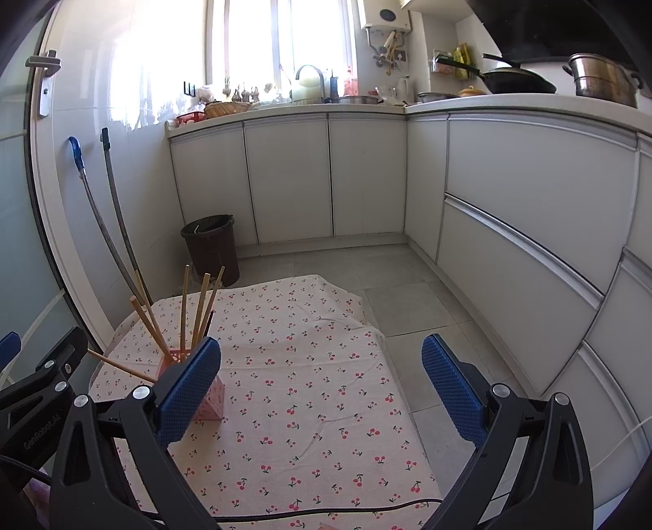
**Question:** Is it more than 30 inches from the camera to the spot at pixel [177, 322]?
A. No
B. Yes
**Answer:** A

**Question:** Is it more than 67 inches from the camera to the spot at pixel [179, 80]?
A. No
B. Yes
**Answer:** A

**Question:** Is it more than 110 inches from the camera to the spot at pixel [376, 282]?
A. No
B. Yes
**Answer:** A

